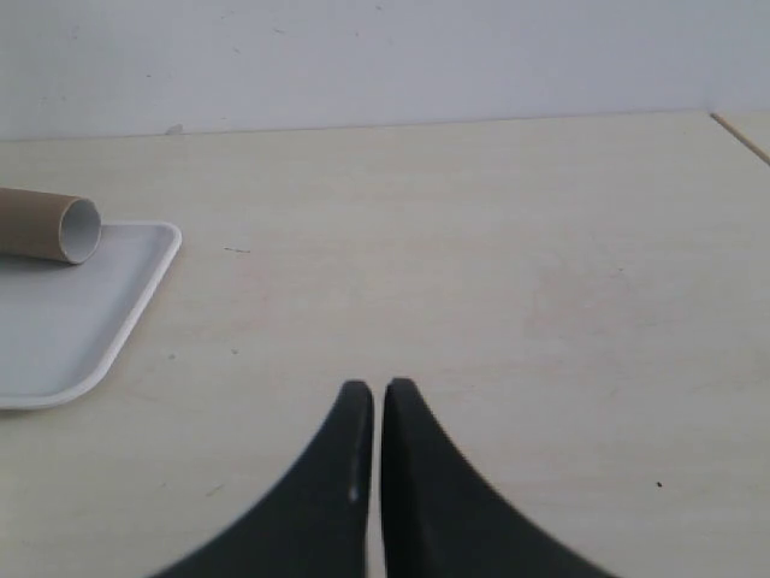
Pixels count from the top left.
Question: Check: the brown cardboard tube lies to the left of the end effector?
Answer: Yes.

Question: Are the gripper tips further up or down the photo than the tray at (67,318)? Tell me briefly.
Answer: In the photo, the gripper tips appear further down.

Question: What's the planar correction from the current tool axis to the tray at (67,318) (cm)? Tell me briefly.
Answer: It's 21.5 centimeters to the left and 10.7 centimeters down.

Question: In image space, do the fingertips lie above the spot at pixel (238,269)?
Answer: No.

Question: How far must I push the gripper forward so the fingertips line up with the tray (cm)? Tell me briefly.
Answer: 27.6 centimeters along the approach axis.

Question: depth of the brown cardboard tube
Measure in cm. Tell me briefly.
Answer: That's 44.1 centimeters.

